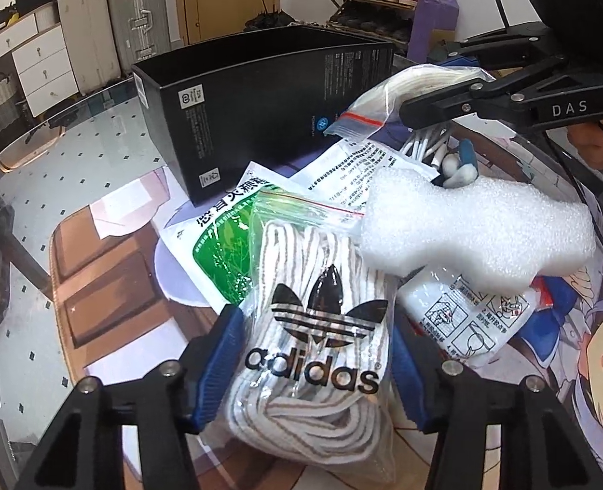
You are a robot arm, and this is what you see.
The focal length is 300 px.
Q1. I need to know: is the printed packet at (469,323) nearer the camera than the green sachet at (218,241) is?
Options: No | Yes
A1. Yes

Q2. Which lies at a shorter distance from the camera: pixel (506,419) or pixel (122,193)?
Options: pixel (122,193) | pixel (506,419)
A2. pixel (506,419)

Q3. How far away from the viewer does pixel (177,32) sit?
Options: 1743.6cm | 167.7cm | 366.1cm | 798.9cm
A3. 167.7cm

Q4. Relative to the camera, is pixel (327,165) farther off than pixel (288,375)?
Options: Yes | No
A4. Yes

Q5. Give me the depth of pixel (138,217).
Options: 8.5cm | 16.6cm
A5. 16.6cm

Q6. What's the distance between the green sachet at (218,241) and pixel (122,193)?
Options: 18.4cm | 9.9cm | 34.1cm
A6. 9.9cm

